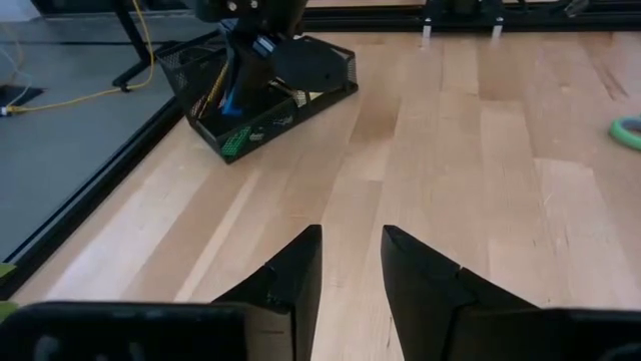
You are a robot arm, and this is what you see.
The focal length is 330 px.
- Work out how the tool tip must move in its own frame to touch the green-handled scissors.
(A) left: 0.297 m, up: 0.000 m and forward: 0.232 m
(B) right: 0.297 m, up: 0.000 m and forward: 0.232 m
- (B)
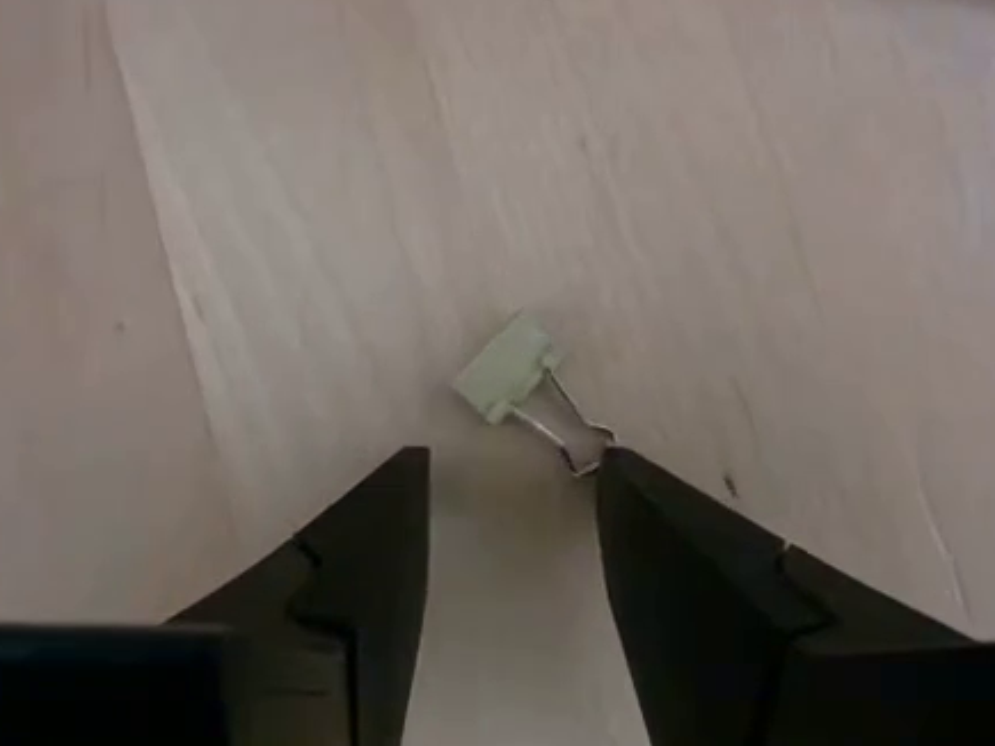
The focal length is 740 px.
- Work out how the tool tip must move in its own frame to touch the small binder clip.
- right: 0.001 m, up: 0.016 m and forward: 0.008 m
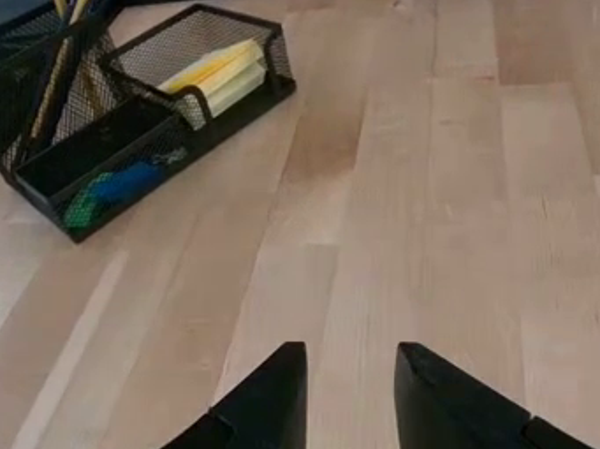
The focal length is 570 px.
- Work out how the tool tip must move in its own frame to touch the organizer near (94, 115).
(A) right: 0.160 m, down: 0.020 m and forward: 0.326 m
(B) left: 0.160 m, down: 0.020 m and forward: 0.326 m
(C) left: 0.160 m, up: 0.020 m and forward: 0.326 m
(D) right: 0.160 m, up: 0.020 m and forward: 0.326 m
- (C)
